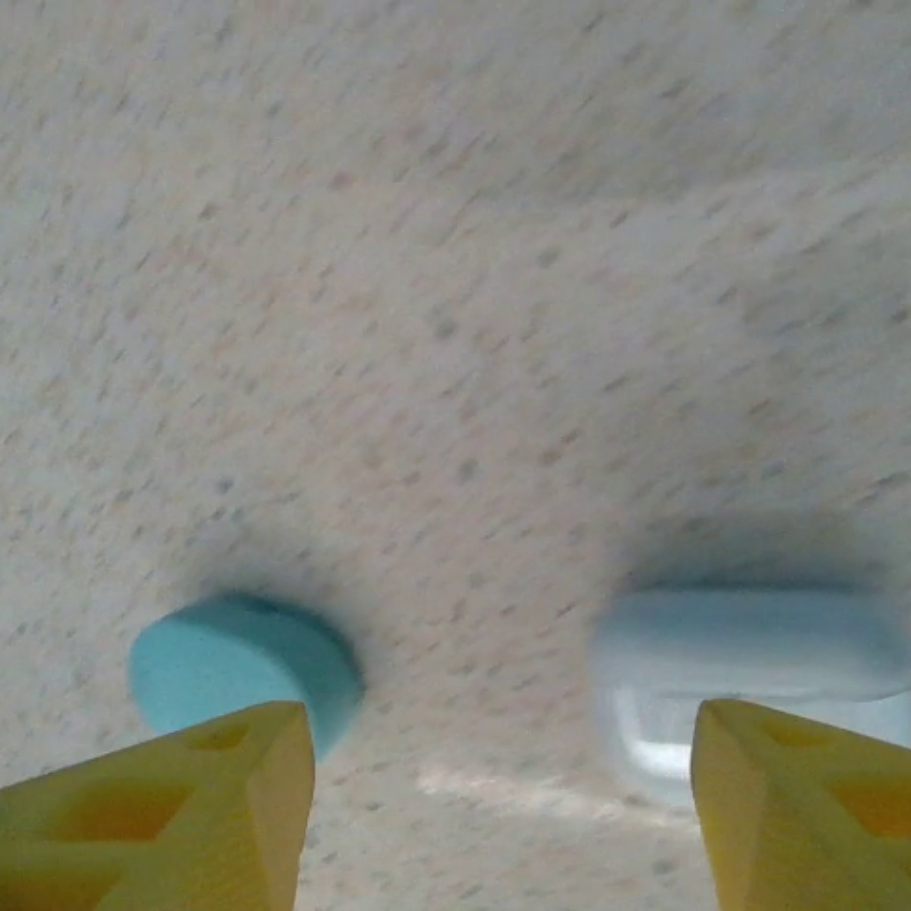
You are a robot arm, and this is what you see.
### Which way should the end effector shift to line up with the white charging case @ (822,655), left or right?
Right

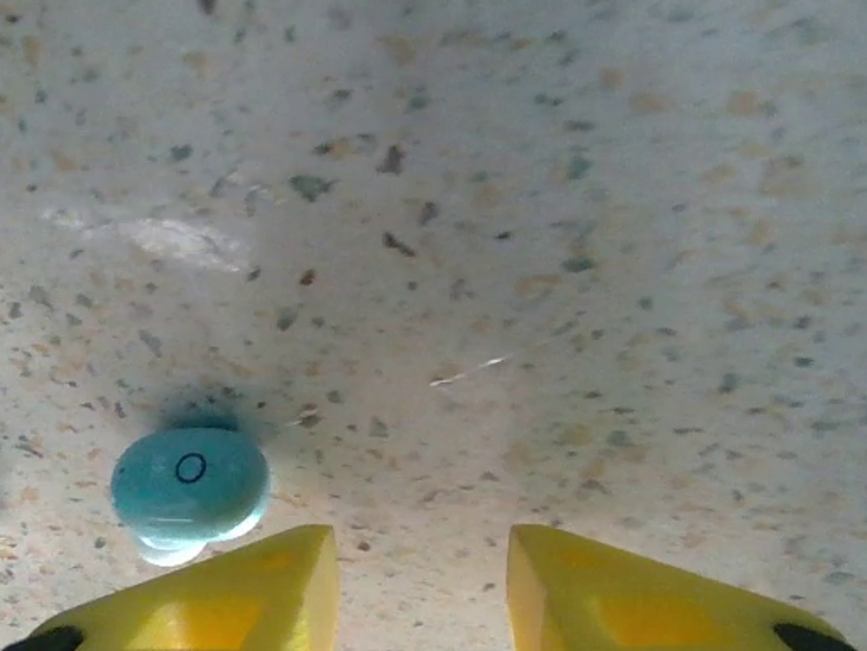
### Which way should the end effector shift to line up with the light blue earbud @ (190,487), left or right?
Left

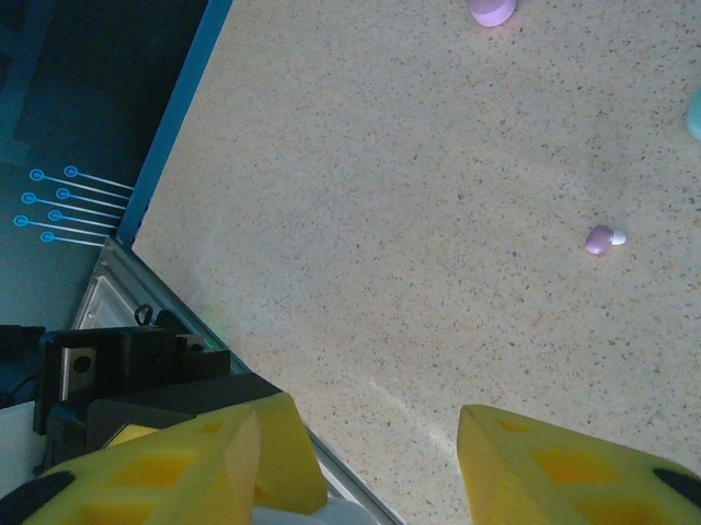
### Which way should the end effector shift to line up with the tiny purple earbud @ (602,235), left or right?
Right

